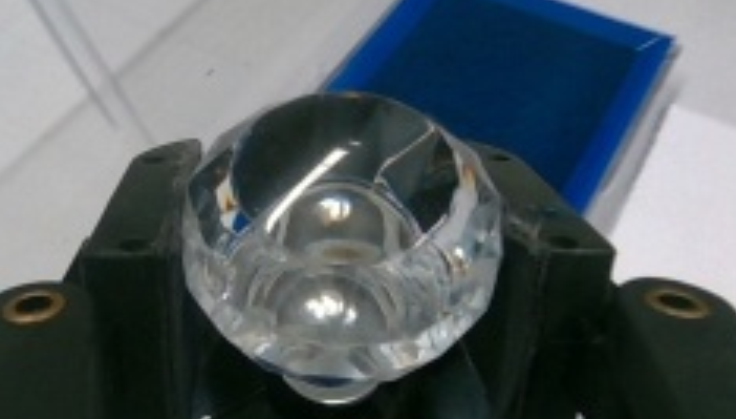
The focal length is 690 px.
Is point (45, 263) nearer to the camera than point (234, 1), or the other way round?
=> Point (45, 263)
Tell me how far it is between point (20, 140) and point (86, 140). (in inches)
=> 1 inch
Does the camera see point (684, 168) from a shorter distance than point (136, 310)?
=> Nope
